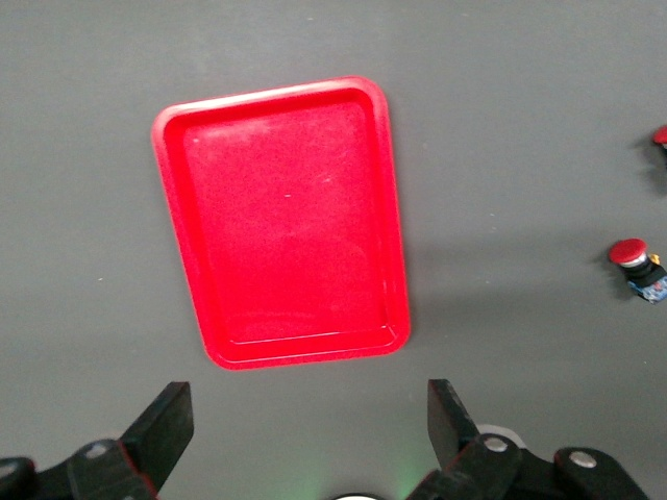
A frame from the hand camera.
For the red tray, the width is 0.264 meters.
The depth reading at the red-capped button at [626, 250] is 0.475 meters.
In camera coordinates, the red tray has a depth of 0.484 meters.
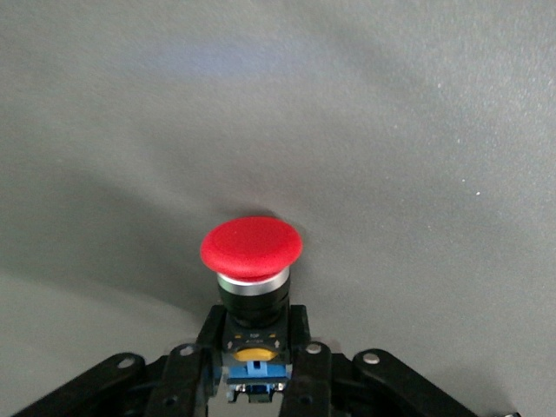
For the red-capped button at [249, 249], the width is 0.037 meters.
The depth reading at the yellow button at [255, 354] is 0.127 meters.
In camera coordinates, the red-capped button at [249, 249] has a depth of 0.120 meters.
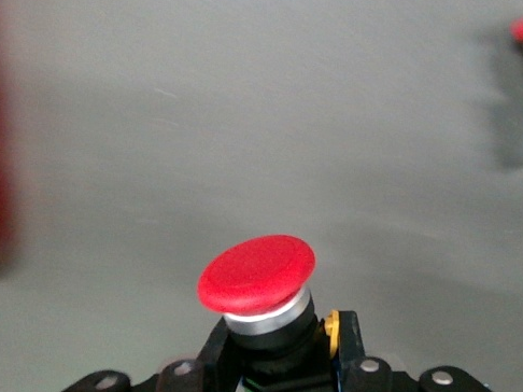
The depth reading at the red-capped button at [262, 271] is 0.129 meters.
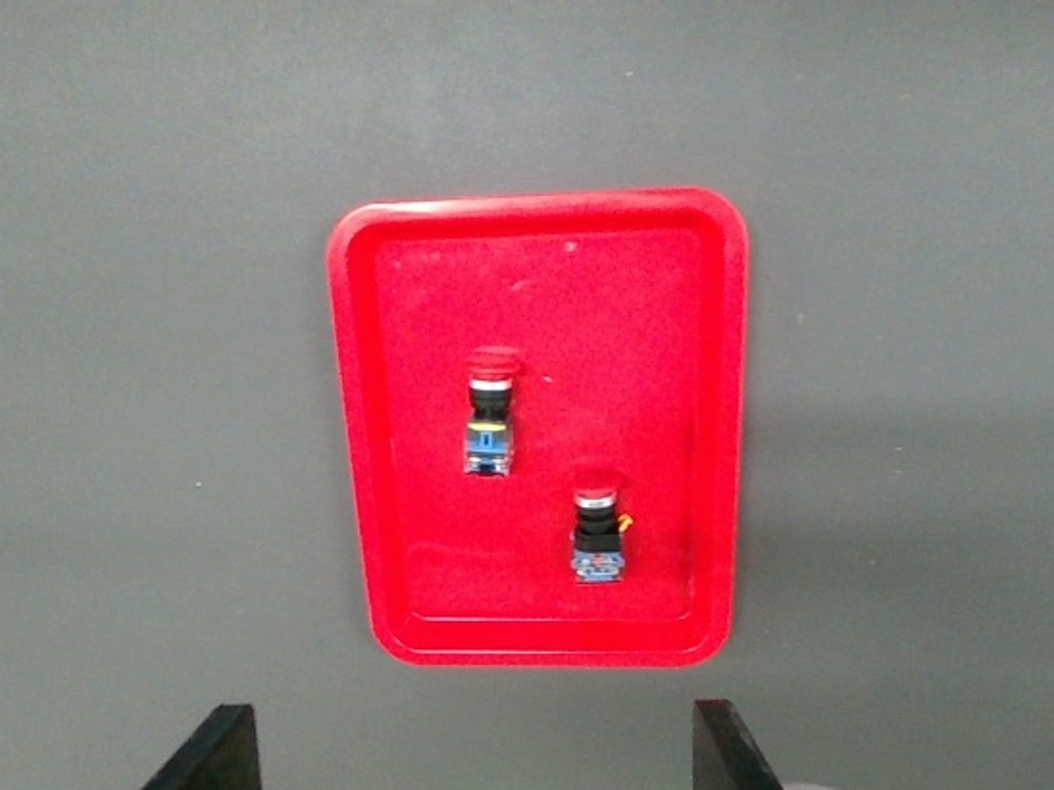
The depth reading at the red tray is 0.493 meters.
